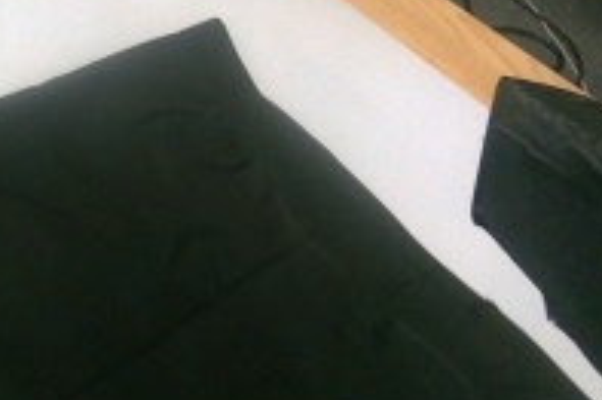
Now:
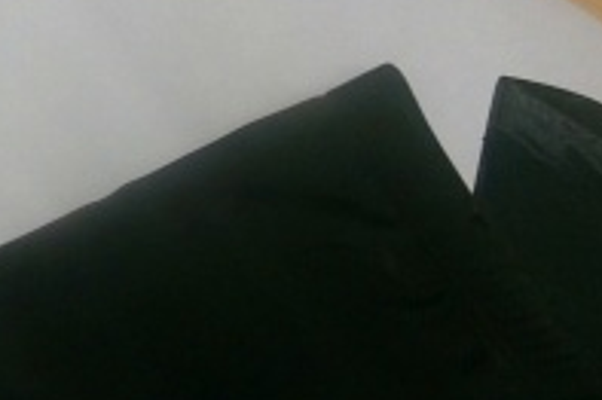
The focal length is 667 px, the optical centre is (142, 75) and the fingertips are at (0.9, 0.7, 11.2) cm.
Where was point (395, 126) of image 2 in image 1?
[215, 56]
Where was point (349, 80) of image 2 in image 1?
[187, 28]
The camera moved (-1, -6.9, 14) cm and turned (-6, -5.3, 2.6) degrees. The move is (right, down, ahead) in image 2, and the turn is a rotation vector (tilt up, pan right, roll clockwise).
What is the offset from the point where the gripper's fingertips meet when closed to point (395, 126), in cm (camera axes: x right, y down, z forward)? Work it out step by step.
Match in image 1: (215, 56)
Lens distortion: small
Without the rotation = (215, 56) rotated by (6, 5.3, -2.6) degrees = (277, -20)
Shift in y = -20 - 126 = -146 px
Pixels from centre = -20 - 75 = -95 px
Depth = (focal length * move down - pixels from centre * move ahead) / shift = (667 * (-6.9) - (-95) * 14) / (-146) = (-4602.3 - (-1330)) / (-146) = -3272.3 / (-146) = 22.4 cm
Right of the camera = (x - centre x) * depth / focal length = (395 - 142) * 22.4 / 667 = 8.5 cm
Down from the camera = (y - centre y) * depth / focal length = (126 - 75) * 22.4 / 667 = 1.7 cm
From the fingertips = (right, down, depth) - fingertips = (8.5, 1.7, 22.4) - (0.9, 0.7, 11.2) = (7.6, 1.0, 11.2) cm
Is that point where the fingertips would close? no
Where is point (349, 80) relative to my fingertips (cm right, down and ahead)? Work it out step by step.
Match in image 1: (187, 28)
Lens distortion: small
Without the rotation = (187, 28) rotated by (6, 5.3, -2.6) degrees = (247, -47)
Shift in y = -47 - 80 = -127 px
Pixels from centre = -47 - 75 = -122 px
Depth = (focal length * move down - pixels from centre * move ahead) / shift = (667 * (-6.9) - (-122) * 14) / (-127) = (-4602.3 - (-1708)) / (-127) = -2894.3 / (-127) = 22.8 cm
Right of the camera = (x - centre x) * depth / focal length = (349 - 142) * 22.8 / 667 = 7.1 cm
Down from the camera = (y - centre y) * depth / focal length = (80 - 75) * 22.8 / 667 = 0.2 cm
From the fingertips = (right, down, depth) - fingertips = (7.1, 0.2, 22.8) - (0.9, 0.7, 11.2) = (6.2, -0.5, 11.6) cm
Is that point where the fingertips would close? no
